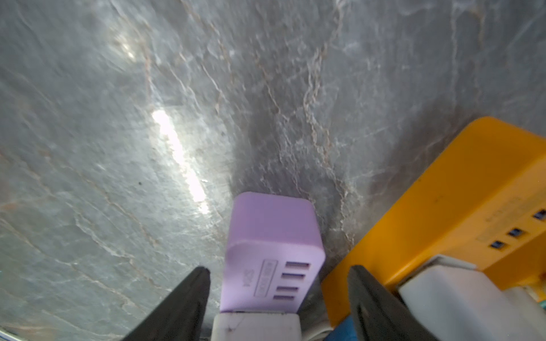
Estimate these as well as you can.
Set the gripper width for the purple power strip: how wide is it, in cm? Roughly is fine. 5
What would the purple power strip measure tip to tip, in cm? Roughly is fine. 7
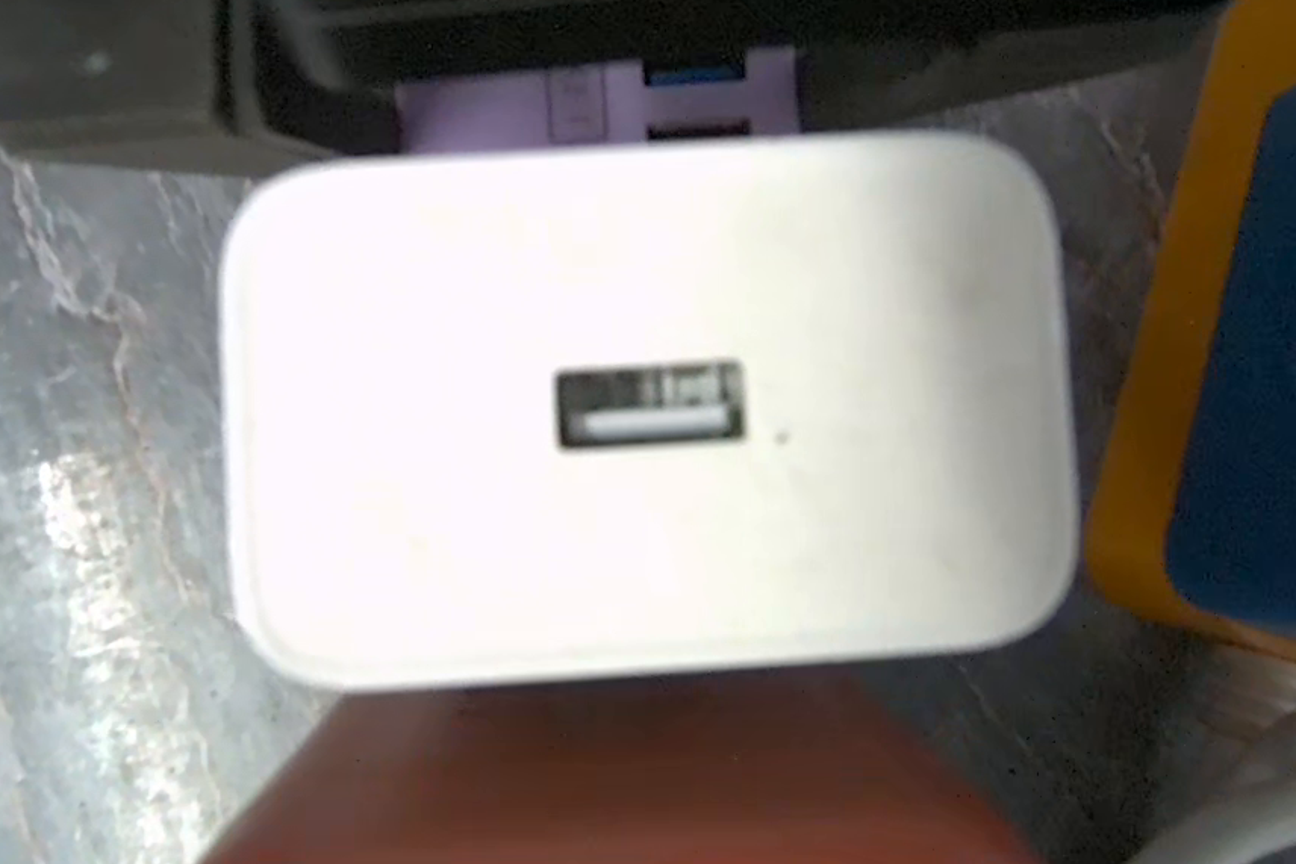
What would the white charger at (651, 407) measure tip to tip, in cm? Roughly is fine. 5
